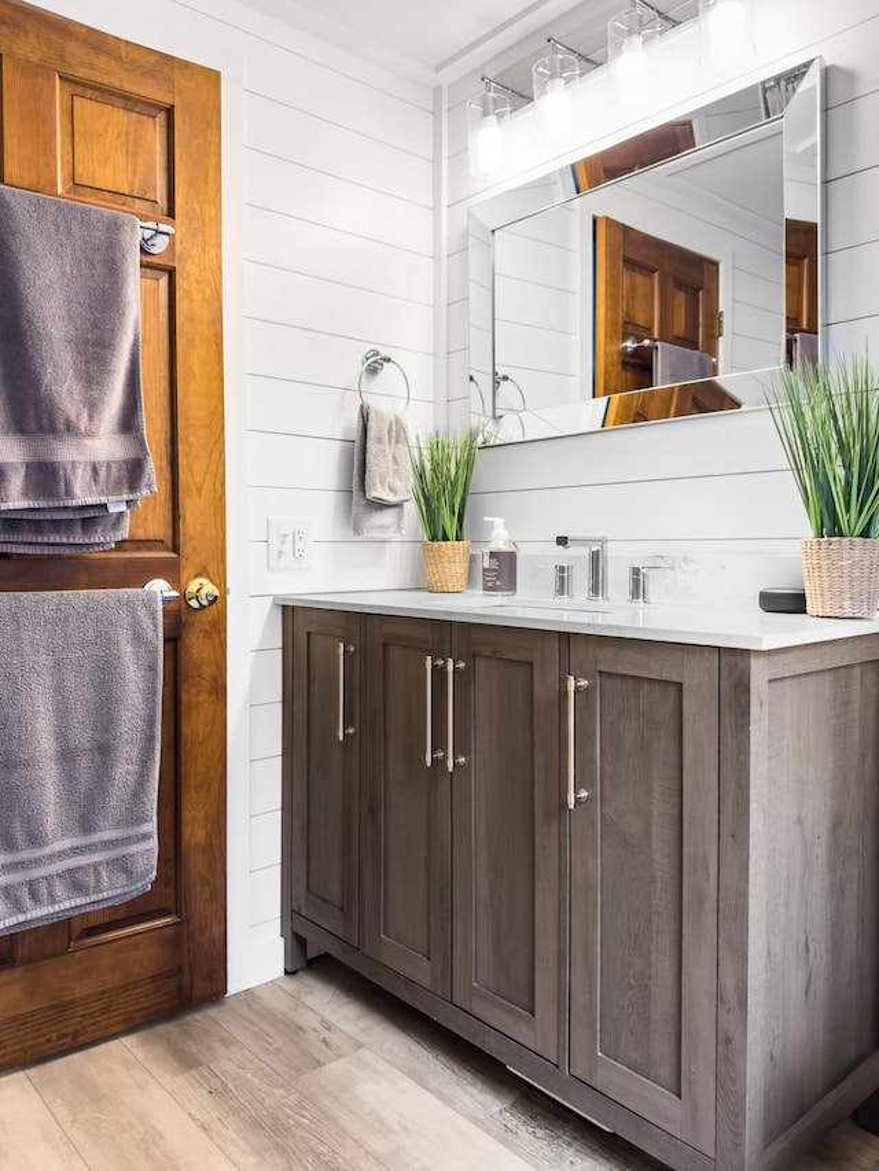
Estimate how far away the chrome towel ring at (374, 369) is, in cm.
227.3
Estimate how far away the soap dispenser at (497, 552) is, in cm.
211.7
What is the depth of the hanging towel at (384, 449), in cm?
217.8
